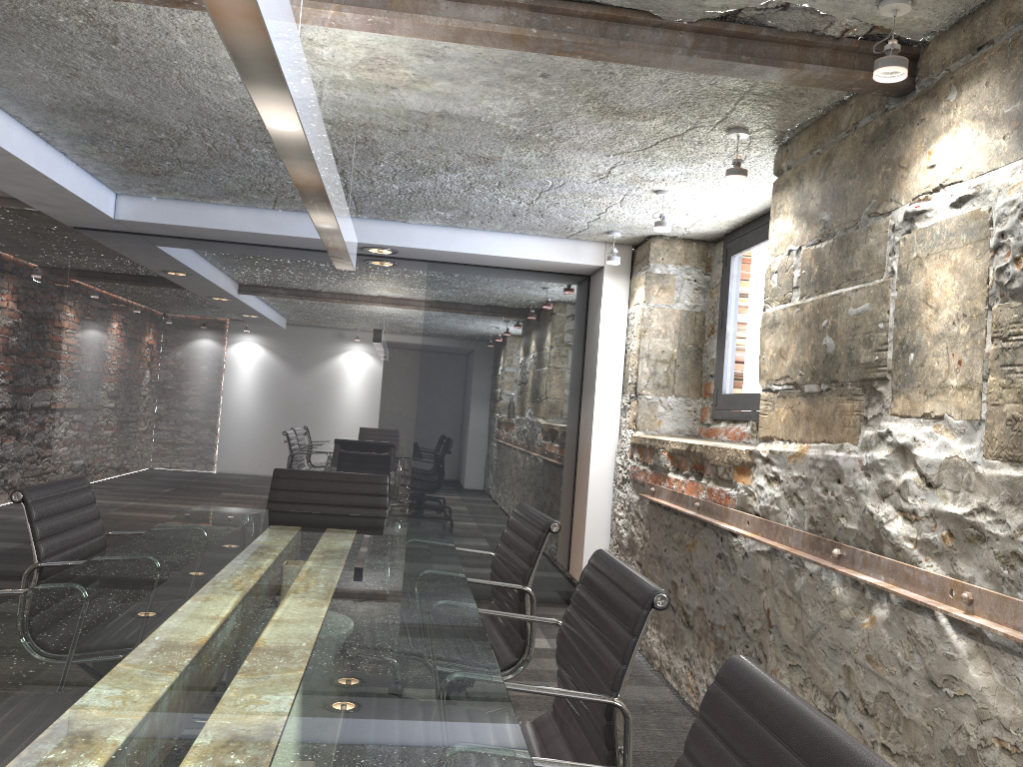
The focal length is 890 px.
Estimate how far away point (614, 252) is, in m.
4.77
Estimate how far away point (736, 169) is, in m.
2.99
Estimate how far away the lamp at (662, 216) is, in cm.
389.5
